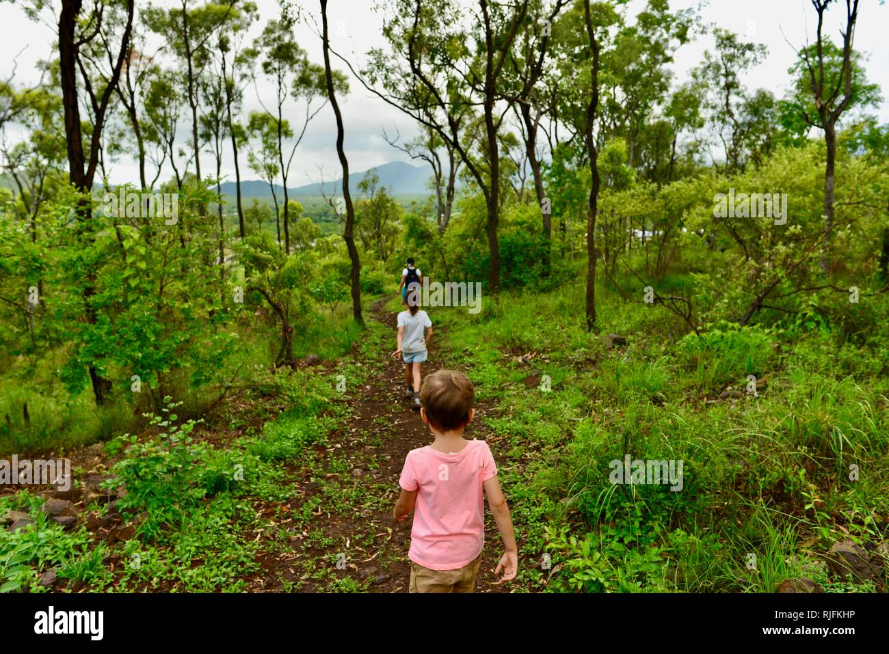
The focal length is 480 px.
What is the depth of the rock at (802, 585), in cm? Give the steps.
Endpoints: (775, 590), (823, 590)
Actual size ~ 32.7 cm
Size in pixels = 823 - 775 = 48 px
Depth = focal length * actual size / size in pixels = 480 * 32.7 / 48 = 327.0 cm
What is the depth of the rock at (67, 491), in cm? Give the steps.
Endpoints: (54, 493), (78, 493)
Actual size ~ 28.8 cm
Size in pixels = 78 - 54 = 24 px
Depth = focal length * actual size / size in pixels = 480 * 28.8 / 24 = 576.0 cm
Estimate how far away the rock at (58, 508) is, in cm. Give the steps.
Endpoints: (43, 507), (76, 509)
Actual size ~ 33.2 cm
Size in pixels = sqrt((76 - 43)**2 + (509 - 507)**2) = 33 px
Depth = focal length * actual size / size in pixels = 480 * 33.2 / 33 = 482.9 cm
